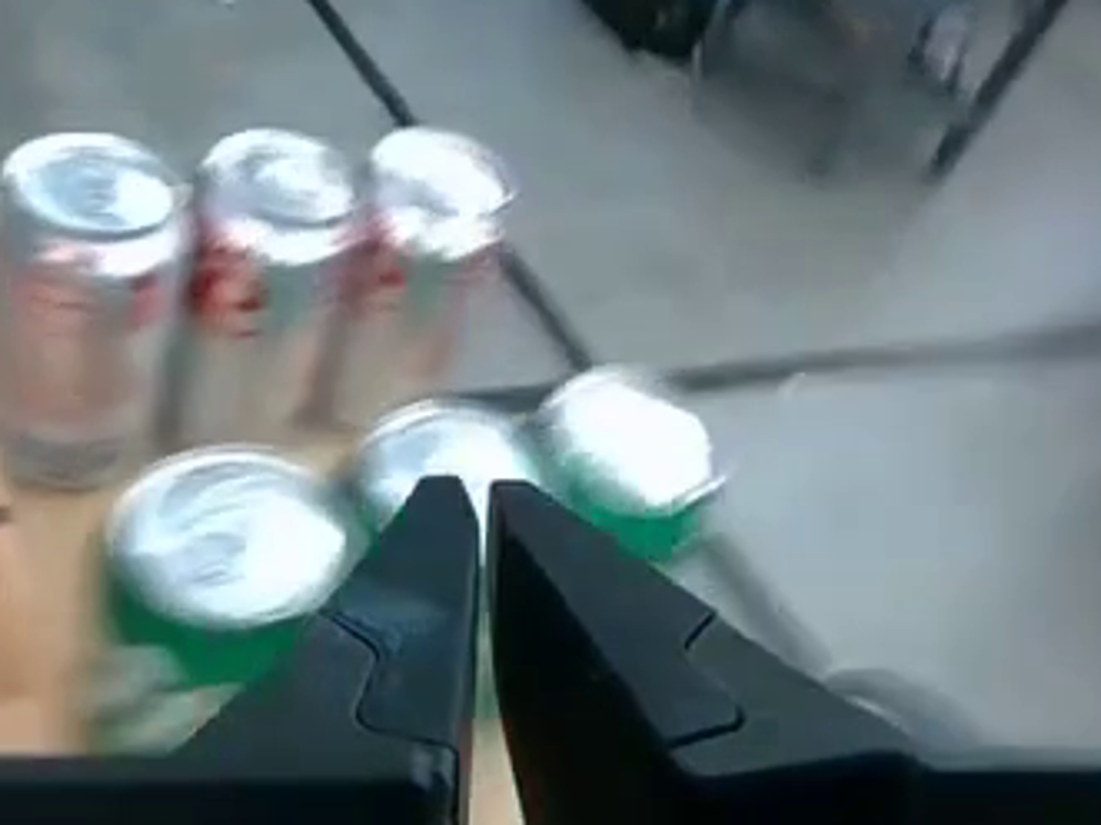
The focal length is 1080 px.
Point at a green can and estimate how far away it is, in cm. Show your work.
Position in the image: (623, 440)
Edge pixels: (559, 388), (703, 531)
Size in the image = sqrt((703 - 559)^2 + (531 - 388)^2) = 203 px
Actual size: about 6.0 cm
Depth = focal length * actual size / size in the image = 1080 * 6.0 / 203 = 31.9 cm
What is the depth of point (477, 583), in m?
0.08
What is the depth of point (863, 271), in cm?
274.3
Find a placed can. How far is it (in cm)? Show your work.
Position in the image: (440, 181)
Edge pixels: (356, 270), (476, 294)
Size in the image = sqrt((476 - 356)^2 + (294 - 270)^2) = 122 px
Actual size: about 4.9 cm
Depth = focal length * actual size / size in the image = 1080 * 4.9 / 122 = 43.4 cm
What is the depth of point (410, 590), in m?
0.08
